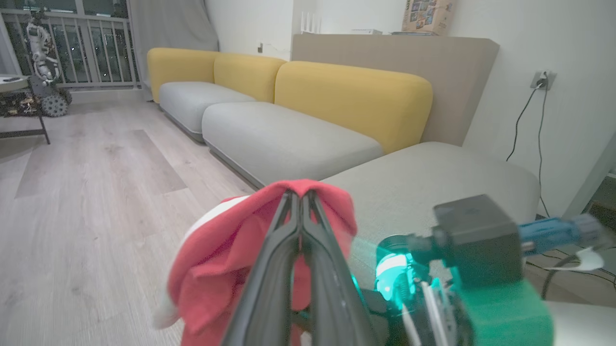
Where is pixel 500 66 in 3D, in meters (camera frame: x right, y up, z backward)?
(1.064, 0.542, -1.242)

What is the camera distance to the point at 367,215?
58.0cm

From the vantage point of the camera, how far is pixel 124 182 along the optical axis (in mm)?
1258

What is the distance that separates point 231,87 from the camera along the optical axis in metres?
2.499

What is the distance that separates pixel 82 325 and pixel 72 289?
153 mm

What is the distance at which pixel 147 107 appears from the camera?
271.1 cm

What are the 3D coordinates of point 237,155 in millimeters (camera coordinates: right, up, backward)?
(-391, 55, -1333)

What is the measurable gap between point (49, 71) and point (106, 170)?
178.1 centimetres

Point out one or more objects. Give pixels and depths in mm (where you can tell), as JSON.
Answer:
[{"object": "sofa", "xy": [337, 91], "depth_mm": 1499}, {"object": "cloth", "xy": [216, 269]}, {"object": "seat", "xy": [433, 178], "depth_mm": 797}]

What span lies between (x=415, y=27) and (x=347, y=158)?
1.102m

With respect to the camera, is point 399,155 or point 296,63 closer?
point 399,155

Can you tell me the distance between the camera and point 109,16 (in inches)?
110.57

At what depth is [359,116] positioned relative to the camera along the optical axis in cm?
139.3

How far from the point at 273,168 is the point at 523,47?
1420mm

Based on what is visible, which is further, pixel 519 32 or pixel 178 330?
pixel 519 32

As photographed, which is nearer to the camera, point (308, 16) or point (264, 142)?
point (264, 142)

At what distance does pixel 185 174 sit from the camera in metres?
1.401

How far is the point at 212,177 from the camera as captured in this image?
4.579 ft
